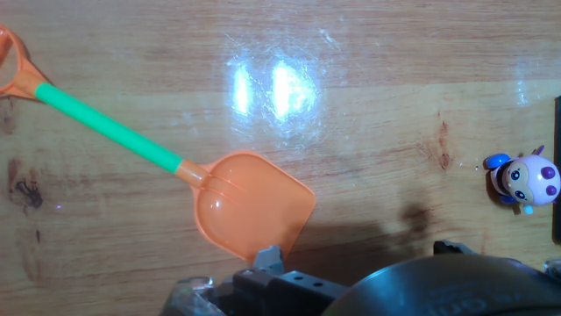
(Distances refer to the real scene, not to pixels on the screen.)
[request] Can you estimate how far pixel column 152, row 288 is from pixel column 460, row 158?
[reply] 0.359 metres
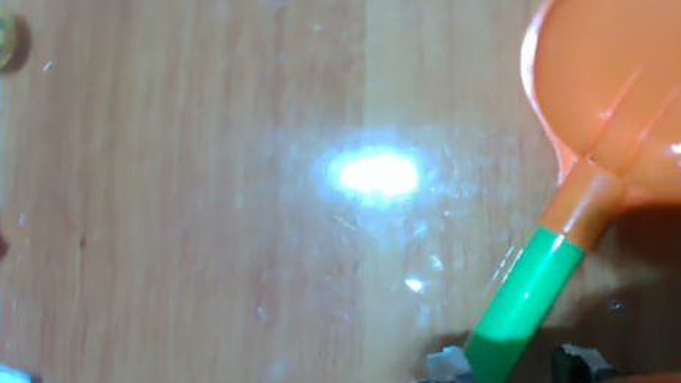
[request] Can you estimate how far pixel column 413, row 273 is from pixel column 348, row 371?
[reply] 0.049 metres
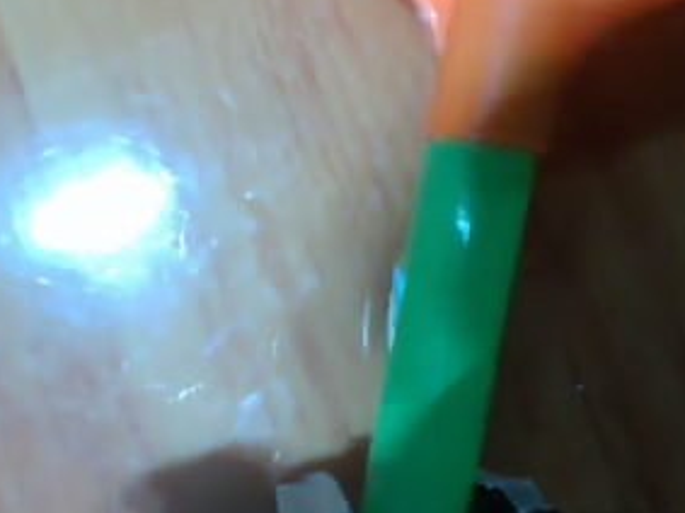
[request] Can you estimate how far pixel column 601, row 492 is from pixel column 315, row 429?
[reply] 0.058 metres
